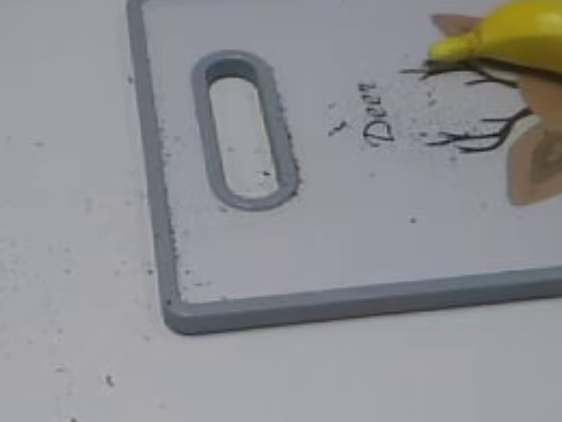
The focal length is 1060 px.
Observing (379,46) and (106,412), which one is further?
(379,46)

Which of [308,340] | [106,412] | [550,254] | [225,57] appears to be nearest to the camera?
[106,412]

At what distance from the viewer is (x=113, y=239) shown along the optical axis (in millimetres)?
460

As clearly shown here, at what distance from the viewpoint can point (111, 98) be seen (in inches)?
20.61

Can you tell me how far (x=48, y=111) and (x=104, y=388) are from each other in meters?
0.165

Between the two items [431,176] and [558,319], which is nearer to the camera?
[558,319]

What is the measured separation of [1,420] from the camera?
39.4cm

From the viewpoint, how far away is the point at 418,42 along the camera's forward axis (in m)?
0.553

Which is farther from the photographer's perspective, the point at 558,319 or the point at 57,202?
the point at 57,202

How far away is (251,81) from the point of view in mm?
532

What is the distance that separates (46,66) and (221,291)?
6.87 inches

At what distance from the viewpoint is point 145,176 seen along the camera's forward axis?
487mm

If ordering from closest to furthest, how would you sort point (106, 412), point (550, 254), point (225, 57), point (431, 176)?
1. point (106, 412)
2. point (550, 254)
3. point (431, 176)
4. point (225, 57)

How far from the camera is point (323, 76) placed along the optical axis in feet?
1.744

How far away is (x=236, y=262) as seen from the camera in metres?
0.446

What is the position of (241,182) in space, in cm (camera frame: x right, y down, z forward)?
(-1.8, -1.3, 48.2)

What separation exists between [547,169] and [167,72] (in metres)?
0.189

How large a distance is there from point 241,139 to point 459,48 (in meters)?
0.120

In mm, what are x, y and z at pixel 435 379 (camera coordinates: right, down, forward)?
(61, 66, 415)

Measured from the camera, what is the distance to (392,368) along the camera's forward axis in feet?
1.373

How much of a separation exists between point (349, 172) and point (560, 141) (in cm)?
10.2

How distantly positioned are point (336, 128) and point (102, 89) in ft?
0.387

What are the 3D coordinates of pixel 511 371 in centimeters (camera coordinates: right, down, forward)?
(9.1, 6.4, 42.0)
